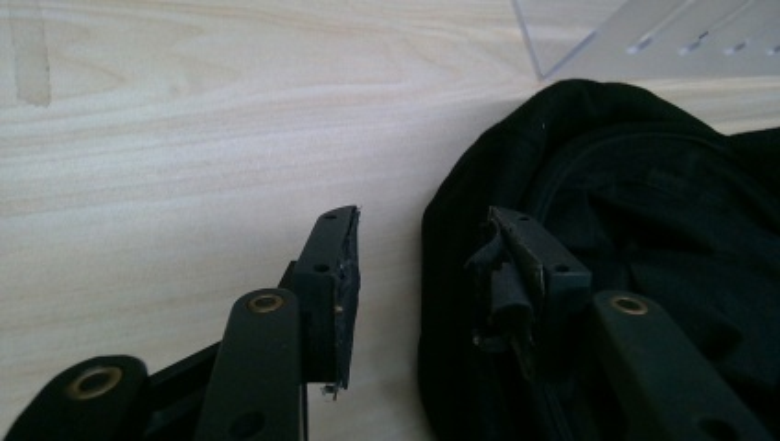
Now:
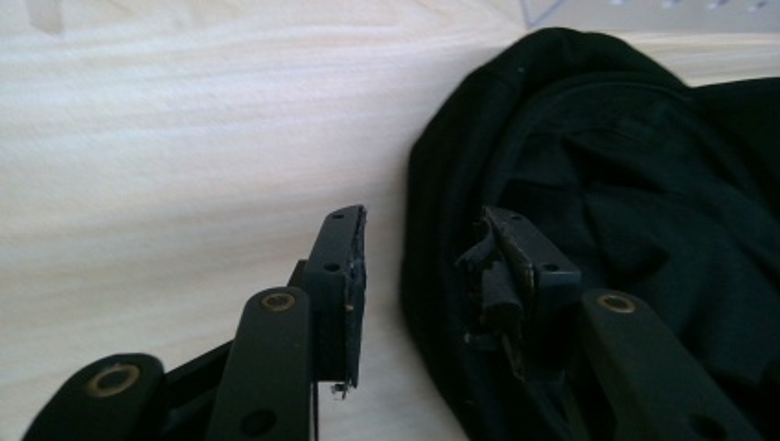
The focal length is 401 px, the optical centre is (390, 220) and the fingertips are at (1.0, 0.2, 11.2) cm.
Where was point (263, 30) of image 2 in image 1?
[264, 92]
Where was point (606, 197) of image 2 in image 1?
[652, 265]
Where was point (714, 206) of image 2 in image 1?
[771, 266]
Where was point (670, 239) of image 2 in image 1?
[736, 314]
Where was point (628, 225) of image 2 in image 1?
[684, 298]
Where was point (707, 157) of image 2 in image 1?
[747, 208]
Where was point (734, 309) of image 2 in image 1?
out of view
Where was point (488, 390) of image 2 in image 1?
out of view
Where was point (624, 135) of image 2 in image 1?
[655, 187]
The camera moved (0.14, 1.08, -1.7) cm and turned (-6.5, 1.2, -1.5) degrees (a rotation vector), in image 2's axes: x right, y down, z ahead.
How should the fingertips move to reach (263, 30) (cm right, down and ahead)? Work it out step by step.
In image 1: (264, 92)
Lens distortion: small
Without the rotation = (264, 92) rotated by (6.5, -1.2, 1.5) degrees = (253, 35)
Shift in x = 253 - 263 = -10 px
Pixels from centre = 253 - 390 = -137 px
Depth = (focal length * move right - pixels from centre * move ahead) / shift = (401 * 0.14 - (-137) * (-1.7)) / (-10) = (56.14 - 232.9) / (-10) = -176.76 / (-10) = 17.7 cm
Right of the camera = (x - centre x) * depth / focal length = (263 - 390) * 17.7 / 401 = -5.6 cm
Down from the camera = (y - centre y) * depth / focal length = (30 - 220) * 17.7 / 401 = -8.4 cm
From the fingertips = (right, down, depth) - fingertips = (-5.6, -8.4, 17.7) - (1.0, 0.2, 11.2) = (-6.6, -8.6, 6.5) cm
Between the fingers? no
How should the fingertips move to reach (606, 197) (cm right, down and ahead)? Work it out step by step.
In image 1: (652, 265)
Lens distortion: small
Without the rotation = (652, 265) rotated by (6.5, -1.2, 1.5) degrees = (638, 226)
Shift in x = 638 - 606 = 32 px
Pixels from centre = 638 - 390 = 248 px
Depth = (focal length * move right - pixels from centre * move ahead) / shift = (401 * 0.14 - 248 * (-1.7)) / 32 = (56.14 - (-421.6)) / 32 = 477.74 / 32 = 14.9 cm
Right of the camera = (x - centre x) * depth / focal length = (606 - 390) * 14.9 / 401 = 8.0 cm
Down from the camera = (y - centre y) * depth / focal length = (197 - 220) * 14.9 / 401 = -0.9 cm
From the fingertips = (right, down, depth) - fingertips = (8.0, -0.9, 14.9) - (1.0, 0.2, 11.2) = (7.0, -1.1, 3.7) cm
Between the fingers? no
